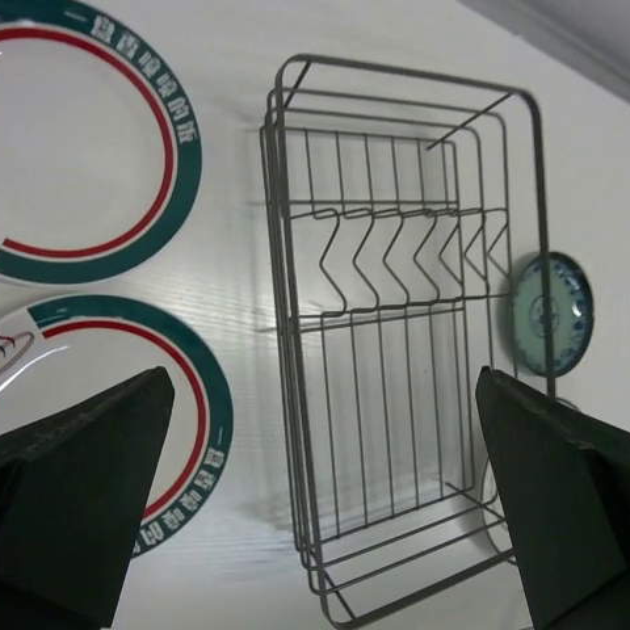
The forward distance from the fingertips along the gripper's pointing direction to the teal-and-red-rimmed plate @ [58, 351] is 5 inches.
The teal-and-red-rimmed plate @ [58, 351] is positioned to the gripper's left.
